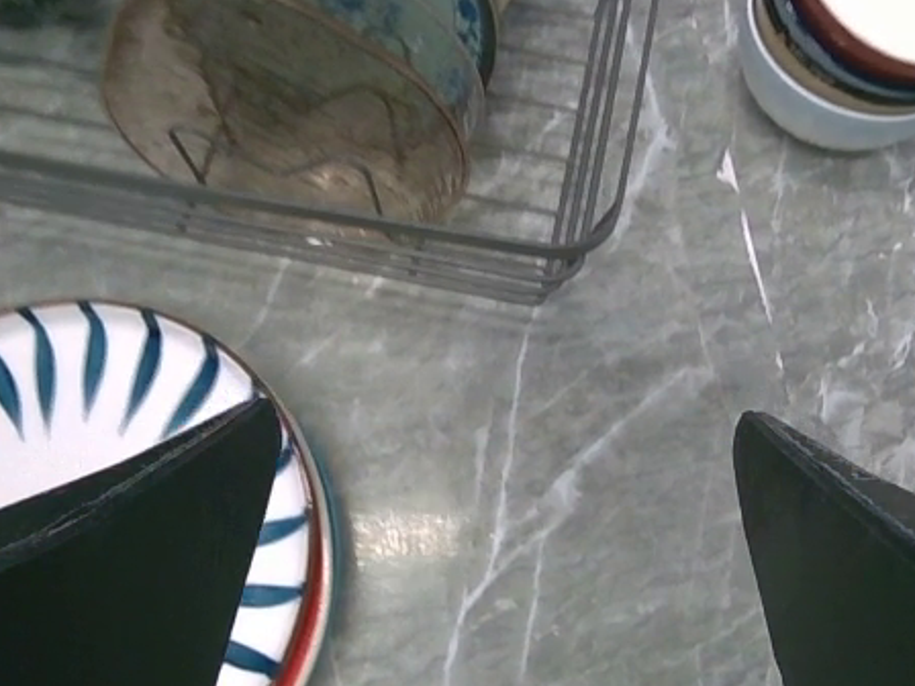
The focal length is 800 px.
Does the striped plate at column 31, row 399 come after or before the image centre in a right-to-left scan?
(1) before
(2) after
2
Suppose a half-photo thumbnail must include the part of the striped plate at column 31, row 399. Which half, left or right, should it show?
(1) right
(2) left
2
